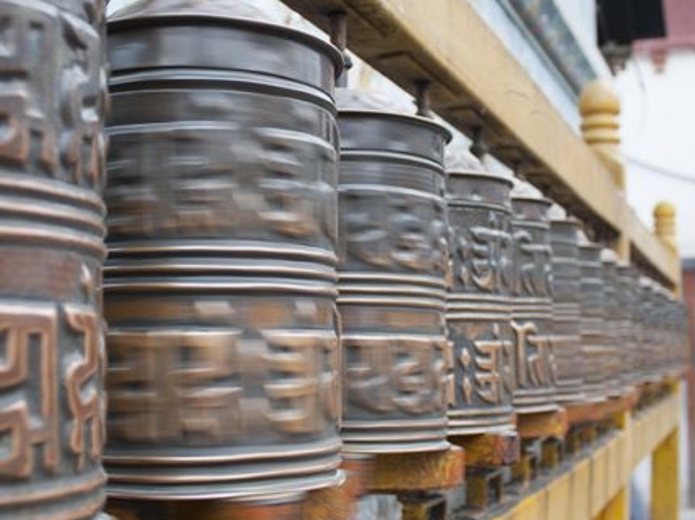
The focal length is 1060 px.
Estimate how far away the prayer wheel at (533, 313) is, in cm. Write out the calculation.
Edges: (527, 186), (534, 414)
Physical size ≈ 34.3 cm
Size in the image = √((534 - 527)² + (414 - 186)²) = 228 px
Depth = focal length × physical size / size in the image = 1060 × 34.3 / 228 = 159.5 cm
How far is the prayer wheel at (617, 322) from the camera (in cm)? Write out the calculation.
Edges: (614, 252), (619, 397)
Physical size ≈ 33.9 cm
Size in the image = √((619 - 614)² + (397 - 252)²) = 145 px
Depth = focal length × physical size / size in the image = 1060 × 33.9 / 145 = 247.8 cm
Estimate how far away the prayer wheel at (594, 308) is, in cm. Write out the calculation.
Edges: (589, 238), (593, 401)
Physical size ≈ 32.9 cm
Size in the image = √((593 - 589)² + (401 - 238)²) = 163 px
Depth = focal length × physical size / size in the image = 1060 × 32.9 / 163 = 214.0 cm
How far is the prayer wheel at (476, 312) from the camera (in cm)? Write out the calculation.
Edges: (476, 156), (480, 435)
Physical size ≈ 35.8 cm
Size in the image = √((480 - 476)² + (435 - 156)²) = 279 px
Depth = focal length × physical size / size in the image = 1060 × 35.8 / 279 = 136.0 cm
